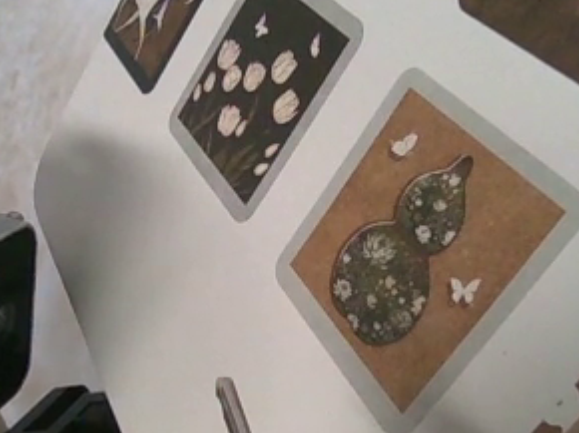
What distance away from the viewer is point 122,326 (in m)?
0.16

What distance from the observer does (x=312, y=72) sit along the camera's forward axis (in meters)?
0.14

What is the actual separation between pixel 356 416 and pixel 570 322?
0.03m

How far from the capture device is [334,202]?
123 millimetres

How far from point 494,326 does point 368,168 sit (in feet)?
0.11

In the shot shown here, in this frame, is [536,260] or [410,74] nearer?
[536,260]

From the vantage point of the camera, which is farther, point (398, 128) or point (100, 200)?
point (100, 200)

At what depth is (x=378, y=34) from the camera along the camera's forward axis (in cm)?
12.6

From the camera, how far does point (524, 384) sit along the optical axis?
9.2 centimetres

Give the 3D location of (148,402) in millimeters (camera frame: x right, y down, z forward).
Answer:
(-27, 35, 146)

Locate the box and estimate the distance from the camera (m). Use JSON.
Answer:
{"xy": [148, 252], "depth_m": 0.159}

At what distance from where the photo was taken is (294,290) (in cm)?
12.5

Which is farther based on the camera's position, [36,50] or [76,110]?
[36,50]

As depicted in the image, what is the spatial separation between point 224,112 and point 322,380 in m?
0.06

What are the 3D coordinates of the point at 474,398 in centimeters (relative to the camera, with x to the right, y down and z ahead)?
(2.3, 2.3, 9.6)

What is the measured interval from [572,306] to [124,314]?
0.317ft

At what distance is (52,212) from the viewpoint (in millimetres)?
197

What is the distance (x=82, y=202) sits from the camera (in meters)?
0.19
